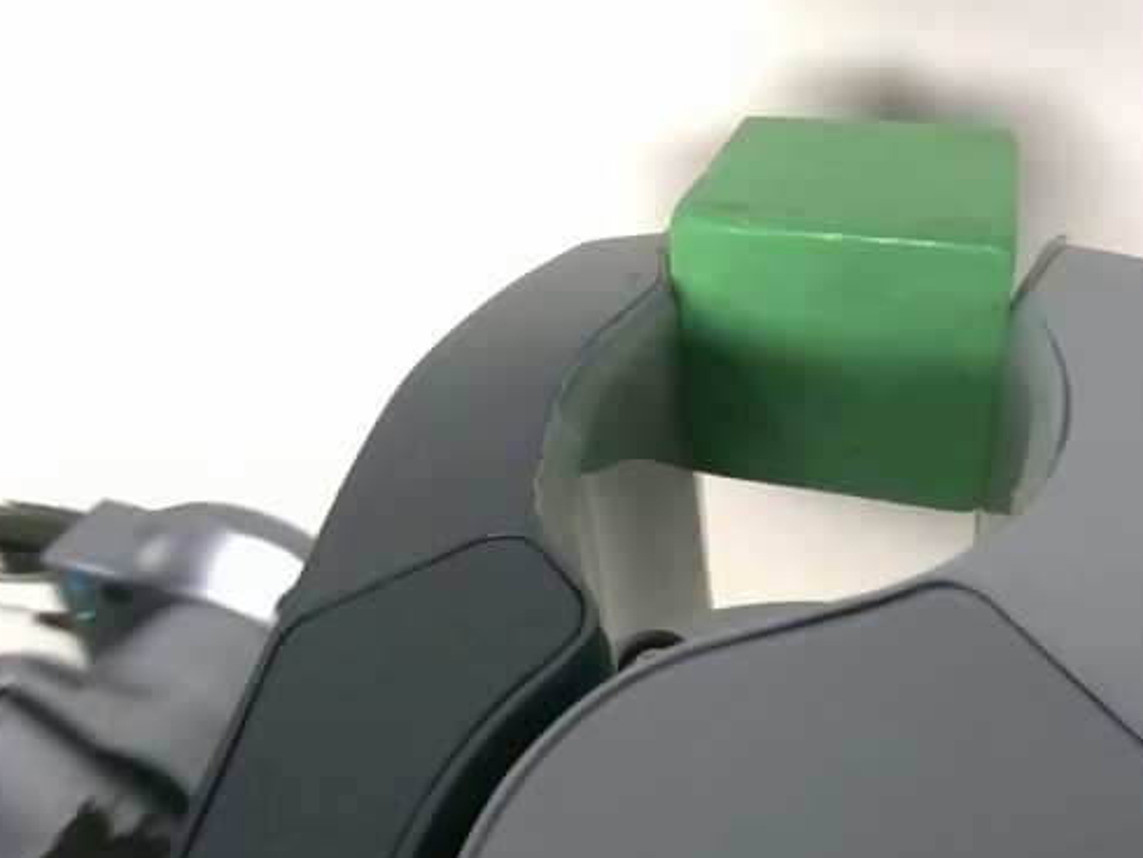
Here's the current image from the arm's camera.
1. Not the length, the width: how wide is the green cube seen at (840, 248)? Tell me briefly.
Just about 3.6 centimeters.
2. What depth would a depth sensor at the camera report for the green cube seen at (840, 248)? Answer in a sentence.
It's roughly 9.8 centimeters from the lens.
